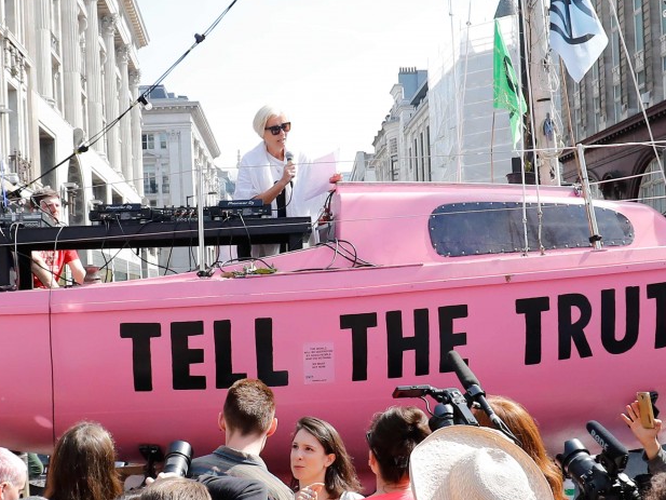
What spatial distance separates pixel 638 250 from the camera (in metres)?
7.71

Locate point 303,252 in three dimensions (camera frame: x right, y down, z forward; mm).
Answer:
(-234, 16, 7826)

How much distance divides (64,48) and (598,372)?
109 feet

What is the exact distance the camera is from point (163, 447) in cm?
790

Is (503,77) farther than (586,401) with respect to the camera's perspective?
Yes

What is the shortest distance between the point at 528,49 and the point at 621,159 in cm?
1458

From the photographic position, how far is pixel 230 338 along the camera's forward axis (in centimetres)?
752

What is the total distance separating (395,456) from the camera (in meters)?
3.72

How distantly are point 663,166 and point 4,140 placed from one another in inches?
865

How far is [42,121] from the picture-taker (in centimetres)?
3224

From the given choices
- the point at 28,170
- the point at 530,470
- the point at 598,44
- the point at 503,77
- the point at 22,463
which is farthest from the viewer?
the point at 28,170

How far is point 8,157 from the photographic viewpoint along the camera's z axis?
2750 cm

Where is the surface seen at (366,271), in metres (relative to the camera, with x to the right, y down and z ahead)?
(0.26, 0.17, 7.58)

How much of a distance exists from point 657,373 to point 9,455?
18.0 feet

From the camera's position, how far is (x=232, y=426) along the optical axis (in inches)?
185

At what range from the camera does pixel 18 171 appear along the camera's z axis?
2739 cm

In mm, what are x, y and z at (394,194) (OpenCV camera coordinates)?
(511, -459, 8129)

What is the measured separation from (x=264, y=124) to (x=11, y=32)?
73.7 ft

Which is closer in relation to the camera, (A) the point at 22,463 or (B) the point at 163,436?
(A) the point at 22,463

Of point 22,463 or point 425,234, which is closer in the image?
point 22,463

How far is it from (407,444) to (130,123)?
51968 mm

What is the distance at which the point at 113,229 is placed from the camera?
8267mm

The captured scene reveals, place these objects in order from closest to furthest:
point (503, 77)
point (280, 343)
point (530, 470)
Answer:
point (530, 470), point (280, 343), point (503, 77)
